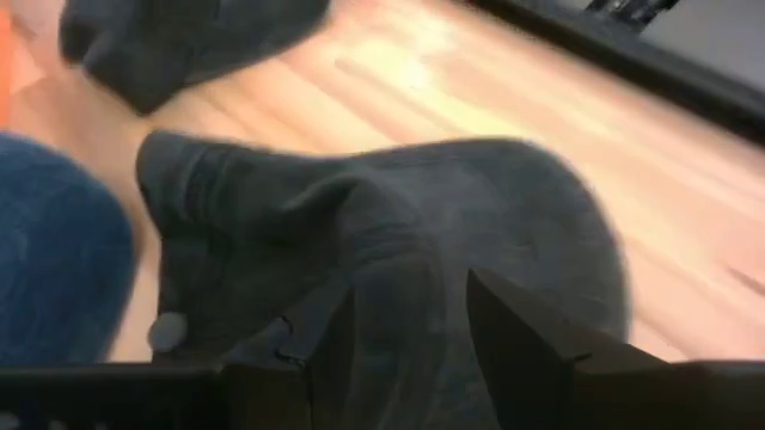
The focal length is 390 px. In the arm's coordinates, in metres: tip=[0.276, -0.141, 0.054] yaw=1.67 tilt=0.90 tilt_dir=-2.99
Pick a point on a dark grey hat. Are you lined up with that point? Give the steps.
Dark grey hat: at (407, 298)
Where the gripper would land, going straight down: (417, 333)
Offset right in the image ≈ -0.004 m
Offset up in the image ≈ 0.014 m
Image right, in the arm's axes = (cos(yaw), sin(yaw)) = (cos(1.67), sin(1.67)) = (-0.099, 0.995)
Image up, in the arm's axes = (-sin(yaw), cos(yaw)) = (-0.995, -0.099)
Move = offset right · image right + offset up · image up = -0.004 · (-0.099, 0.995) + 0.014 · (-0.995, -0.099) = (-0.014, -0.005) m
Goal = tip + move = (0.276, -0.141) + (-0.014, -0.005) = (0.262, -0.146) m
Distance to move = √((-0.014)² + (-0.005)²) = 0.015 m
Lined up (within 0.02 m)? 0.015 < 0.02, so yes
